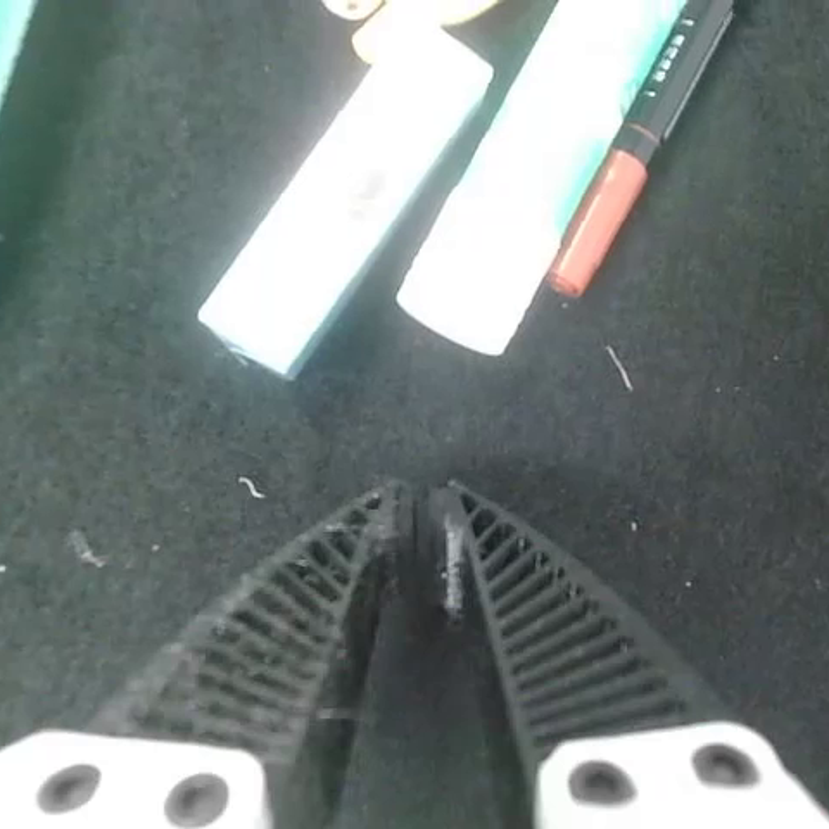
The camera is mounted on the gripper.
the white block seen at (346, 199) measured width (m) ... 0.02
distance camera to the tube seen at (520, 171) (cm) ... 13
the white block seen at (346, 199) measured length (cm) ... 6
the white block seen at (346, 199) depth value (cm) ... 13
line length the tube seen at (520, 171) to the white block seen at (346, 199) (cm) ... 3
